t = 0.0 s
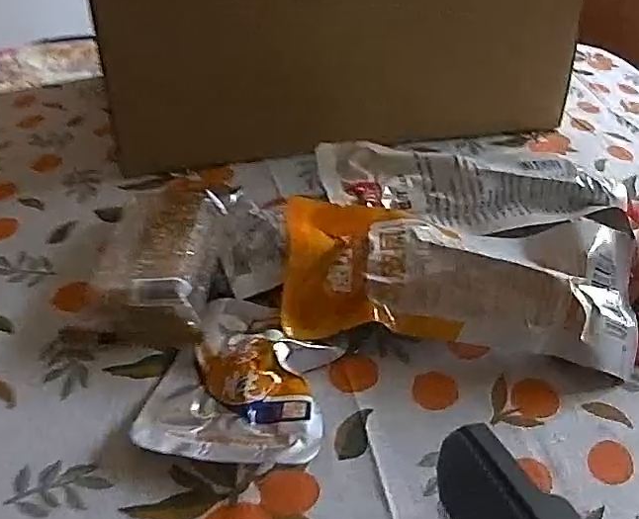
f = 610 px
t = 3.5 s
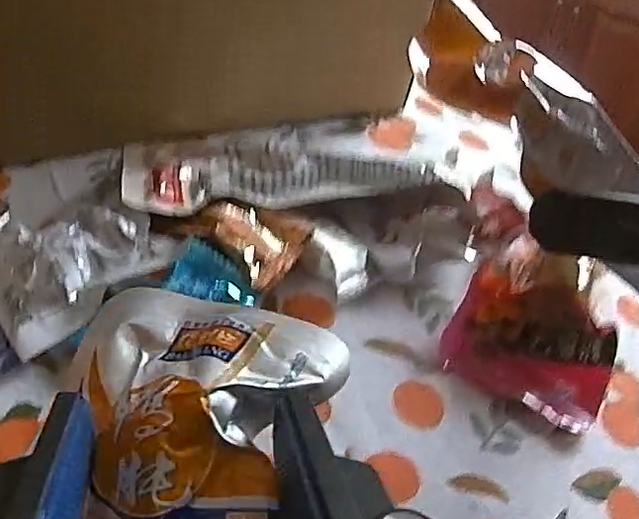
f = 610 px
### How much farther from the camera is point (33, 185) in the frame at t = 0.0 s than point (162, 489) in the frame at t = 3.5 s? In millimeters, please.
230

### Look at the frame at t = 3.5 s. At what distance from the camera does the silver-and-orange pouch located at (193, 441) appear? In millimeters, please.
109

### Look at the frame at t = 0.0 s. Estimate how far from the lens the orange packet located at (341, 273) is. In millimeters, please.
243

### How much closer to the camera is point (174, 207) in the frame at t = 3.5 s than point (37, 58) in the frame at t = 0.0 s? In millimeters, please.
914

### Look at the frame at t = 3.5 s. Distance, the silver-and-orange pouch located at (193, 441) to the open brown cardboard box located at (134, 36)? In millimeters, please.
198

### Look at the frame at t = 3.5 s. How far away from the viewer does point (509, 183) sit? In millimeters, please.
346

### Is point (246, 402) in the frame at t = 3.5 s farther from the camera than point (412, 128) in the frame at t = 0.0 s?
No.

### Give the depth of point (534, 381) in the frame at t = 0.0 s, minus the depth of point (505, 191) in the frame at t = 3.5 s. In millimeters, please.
-100

